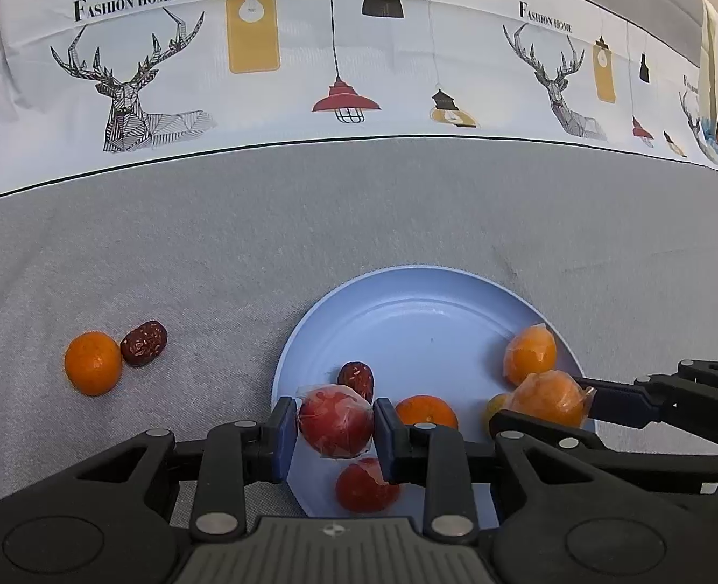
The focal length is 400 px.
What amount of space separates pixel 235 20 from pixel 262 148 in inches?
7.43

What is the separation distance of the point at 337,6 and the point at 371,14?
46mm

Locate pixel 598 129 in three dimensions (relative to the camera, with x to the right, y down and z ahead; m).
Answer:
(0.413, -0.282, 0.561)

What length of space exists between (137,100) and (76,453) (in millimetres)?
377

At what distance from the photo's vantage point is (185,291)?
0.261 m

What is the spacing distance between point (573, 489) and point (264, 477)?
3.02 inches

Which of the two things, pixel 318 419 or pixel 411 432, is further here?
pixel 318 419

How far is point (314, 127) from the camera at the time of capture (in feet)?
1.336

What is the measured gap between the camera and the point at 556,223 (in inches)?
14.65

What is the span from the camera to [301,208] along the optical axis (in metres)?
0.328

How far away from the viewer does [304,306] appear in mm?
268

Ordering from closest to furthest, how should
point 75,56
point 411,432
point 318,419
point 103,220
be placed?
point 411,432
point 318,419
point 103,220
point 75,56

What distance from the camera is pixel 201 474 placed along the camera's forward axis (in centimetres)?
7.2

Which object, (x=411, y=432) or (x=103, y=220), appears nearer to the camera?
(x=411, y=432)

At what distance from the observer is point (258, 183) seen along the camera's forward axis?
0.341m

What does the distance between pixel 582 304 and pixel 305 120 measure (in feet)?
1.099

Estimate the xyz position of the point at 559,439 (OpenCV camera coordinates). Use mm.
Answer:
(74, 53, 127)

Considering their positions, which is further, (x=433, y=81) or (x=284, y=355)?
(x=433, y=81)

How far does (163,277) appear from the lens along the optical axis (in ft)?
0.868

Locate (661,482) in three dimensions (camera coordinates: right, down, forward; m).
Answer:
(0.090, 0.054, 0.082)

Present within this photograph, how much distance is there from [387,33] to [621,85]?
50.7 cm

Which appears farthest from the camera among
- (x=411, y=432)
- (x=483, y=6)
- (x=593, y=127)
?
(x=593, y=127)

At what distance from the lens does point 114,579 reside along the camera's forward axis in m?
0.039
